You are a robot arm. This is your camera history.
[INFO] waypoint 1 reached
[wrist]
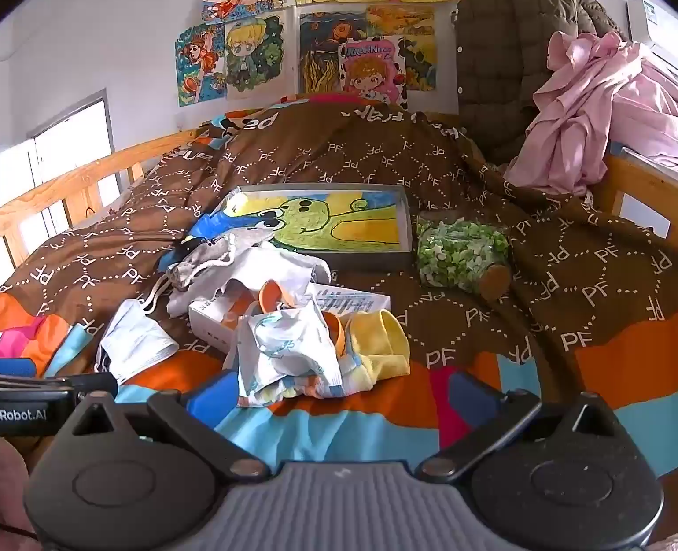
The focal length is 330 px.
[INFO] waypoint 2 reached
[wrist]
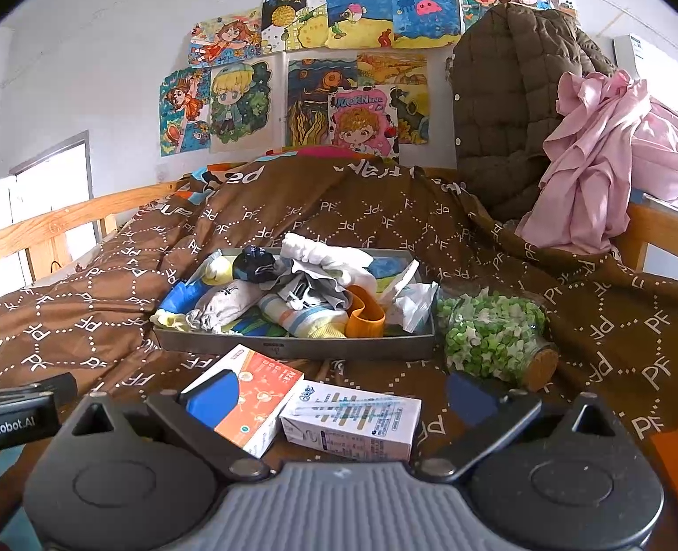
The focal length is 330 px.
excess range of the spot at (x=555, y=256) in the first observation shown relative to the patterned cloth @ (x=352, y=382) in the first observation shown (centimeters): 10.4
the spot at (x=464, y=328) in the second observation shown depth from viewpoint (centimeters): 32.5
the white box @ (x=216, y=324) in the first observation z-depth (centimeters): 31.9
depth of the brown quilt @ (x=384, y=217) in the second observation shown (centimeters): 66.6
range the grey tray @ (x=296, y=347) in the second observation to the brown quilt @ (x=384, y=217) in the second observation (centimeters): 39.1
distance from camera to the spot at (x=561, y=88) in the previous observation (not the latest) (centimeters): 47.2
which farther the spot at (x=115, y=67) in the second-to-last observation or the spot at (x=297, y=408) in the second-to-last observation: spot at (x=115, y=67) in the second-to-last observation
